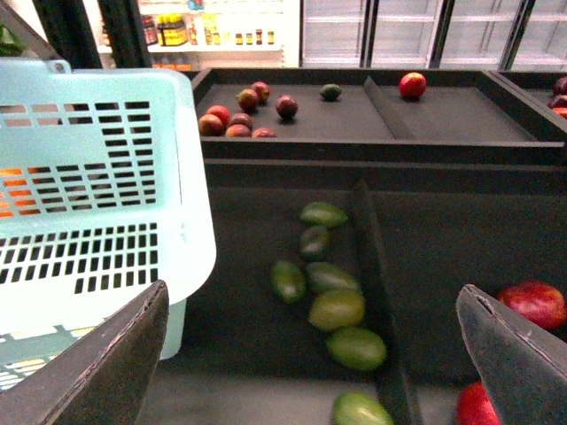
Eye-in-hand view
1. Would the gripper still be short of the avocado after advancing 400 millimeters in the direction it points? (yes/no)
No
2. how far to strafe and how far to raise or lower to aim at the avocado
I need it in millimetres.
88 millimeters to the right; 317 millimeters down
